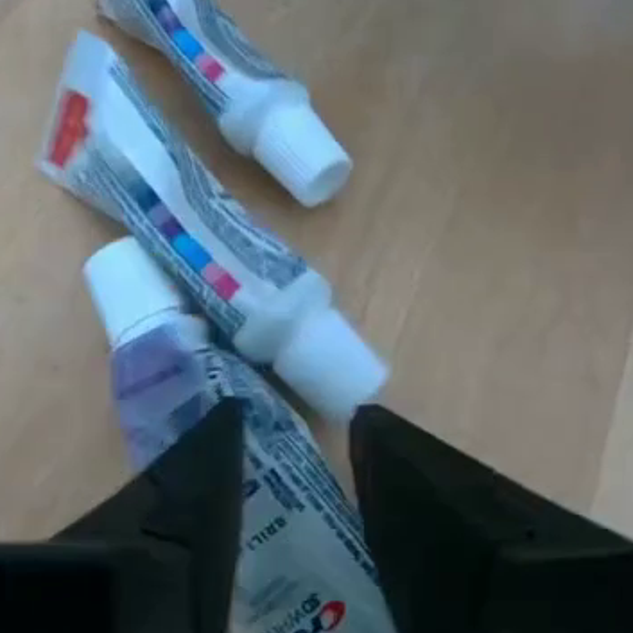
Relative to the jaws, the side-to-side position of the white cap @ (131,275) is 2.9 centimeters to the left.
